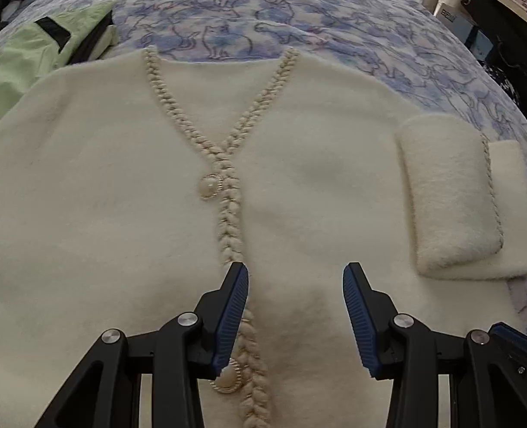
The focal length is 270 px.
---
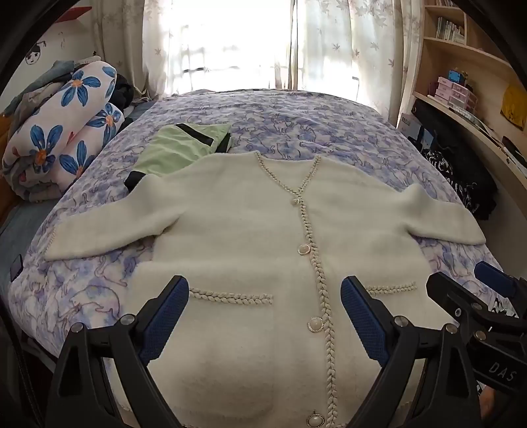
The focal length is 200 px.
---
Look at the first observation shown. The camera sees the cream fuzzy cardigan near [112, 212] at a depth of 0.177m.
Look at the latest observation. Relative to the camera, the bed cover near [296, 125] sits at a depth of 0.725m.
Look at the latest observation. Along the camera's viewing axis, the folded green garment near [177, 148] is 0.546m out.
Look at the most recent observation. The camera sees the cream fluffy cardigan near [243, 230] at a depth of 0.372m.
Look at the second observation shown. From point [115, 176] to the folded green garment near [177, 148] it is 0.238m.
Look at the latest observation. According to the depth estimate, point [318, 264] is 0.300m from the camera.
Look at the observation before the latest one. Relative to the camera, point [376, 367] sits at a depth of 0.063m.
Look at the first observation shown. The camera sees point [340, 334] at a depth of 0.153m.
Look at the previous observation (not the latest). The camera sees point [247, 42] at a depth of 0.307m.
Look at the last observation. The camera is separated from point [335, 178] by 0.502m.
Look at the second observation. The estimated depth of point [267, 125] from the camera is 0.715m.
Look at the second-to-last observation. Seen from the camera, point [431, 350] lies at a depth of 0.057m.
